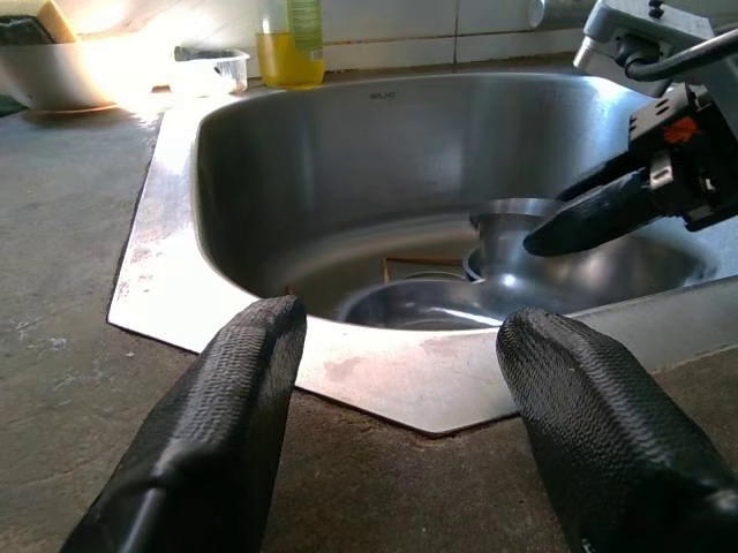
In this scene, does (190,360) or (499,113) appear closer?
(190,360)

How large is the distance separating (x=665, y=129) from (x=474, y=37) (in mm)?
471

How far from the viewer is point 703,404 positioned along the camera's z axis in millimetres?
102

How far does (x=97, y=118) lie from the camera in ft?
1.34

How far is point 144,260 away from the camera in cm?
16.9

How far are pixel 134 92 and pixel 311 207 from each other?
20.8cm

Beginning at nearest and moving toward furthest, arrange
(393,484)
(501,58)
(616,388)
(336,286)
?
(616,388) → (393,484) → (336,286) → (501,58)

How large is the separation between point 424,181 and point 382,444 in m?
0.52

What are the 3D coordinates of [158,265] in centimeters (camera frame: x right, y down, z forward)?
(-7.8, -0.4, 16.6)

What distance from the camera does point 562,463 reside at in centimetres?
7.9

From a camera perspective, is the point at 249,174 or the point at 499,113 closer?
the point at 249,174

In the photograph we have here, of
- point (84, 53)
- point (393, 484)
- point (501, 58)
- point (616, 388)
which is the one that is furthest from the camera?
point (501, 58)

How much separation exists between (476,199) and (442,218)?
0.05 meters

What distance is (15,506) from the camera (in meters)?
0.09

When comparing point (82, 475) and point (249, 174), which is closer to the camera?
point (82, 475)

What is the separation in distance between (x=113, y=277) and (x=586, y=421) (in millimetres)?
156

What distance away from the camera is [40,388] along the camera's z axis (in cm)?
11.5

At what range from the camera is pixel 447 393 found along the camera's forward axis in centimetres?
10.5

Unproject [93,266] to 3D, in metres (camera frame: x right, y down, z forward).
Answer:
(-0.104, -0.003, 0.171)

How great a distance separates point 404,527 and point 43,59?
466 mm

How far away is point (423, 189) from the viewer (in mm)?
598

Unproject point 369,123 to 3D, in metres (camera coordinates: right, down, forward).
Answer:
(-0.009, -0.176, 0.543)

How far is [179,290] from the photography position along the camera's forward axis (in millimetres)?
150
